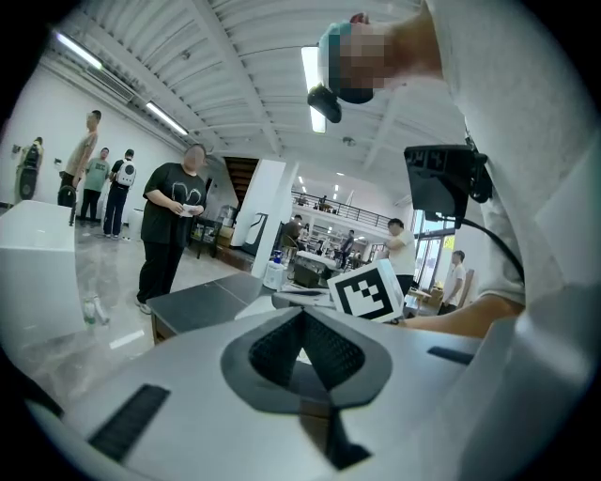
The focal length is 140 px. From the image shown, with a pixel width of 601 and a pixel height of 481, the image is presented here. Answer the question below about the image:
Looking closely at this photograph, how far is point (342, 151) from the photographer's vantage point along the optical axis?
2281mm

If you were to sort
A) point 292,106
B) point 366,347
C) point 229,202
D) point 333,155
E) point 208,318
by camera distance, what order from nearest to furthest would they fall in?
point 366,347 < point 208,318 < point 292,106 < point 333,155 < point 229,202

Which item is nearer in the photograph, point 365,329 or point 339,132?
point 365,329

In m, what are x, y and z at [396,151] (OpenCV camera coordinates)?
(1.527, -1.349, 1.762)

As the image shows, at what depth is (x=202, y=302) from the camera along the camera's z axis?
0.328 metres

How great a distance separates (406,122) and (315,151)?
1682mm

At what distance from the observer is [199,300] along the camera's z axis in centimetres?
33.3

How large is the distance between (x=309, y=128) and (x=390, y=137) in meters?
1.244

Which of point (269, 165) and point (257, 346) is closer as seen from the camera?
point (257, 346)

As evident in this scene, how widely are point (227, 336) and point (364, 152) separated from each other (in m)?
2.785

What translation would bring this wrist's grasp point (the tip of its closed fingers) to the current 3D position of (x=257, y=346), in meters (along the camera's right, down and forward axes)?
(-0.029, 0.002, -0.051)

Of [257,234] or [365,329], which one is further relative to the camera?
[257,234]

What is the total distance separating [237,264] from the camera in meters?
2.695

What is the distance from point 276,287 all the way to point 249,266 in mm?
2270

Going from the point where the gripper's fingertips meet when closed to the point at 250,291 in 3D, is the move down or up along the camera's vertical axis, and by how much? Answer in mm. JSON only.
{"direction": "down", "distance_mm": 159}

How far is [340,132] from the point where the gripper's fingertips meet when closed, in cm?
248.1

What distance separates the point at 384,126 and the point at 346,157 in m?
1.123

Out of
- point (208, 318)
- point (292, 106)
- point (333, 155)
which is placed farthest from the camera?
point (333, 155)

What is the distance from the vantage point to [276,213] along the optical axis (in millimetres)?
2603

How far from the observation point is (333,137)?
1.992m

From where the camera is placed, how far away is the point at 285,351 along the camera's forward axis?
81 millimetres

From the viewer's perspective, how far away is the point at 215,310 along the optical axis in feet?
1.069

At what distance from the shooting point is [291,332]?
8.7cm

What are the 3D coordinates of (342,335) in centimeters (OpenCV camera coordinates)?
(2.3, 5.3, 6.5)

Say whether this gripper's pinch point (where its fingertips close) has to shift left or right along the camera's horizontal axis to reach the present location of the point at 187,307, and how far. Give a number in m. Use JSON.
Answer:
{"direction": "left", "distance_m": 0.290}

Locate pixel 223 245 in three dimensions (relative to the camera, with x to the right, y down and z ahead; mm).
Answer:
(-1645, 181, 2814)

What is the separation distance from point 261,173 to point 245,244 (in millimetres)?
1605
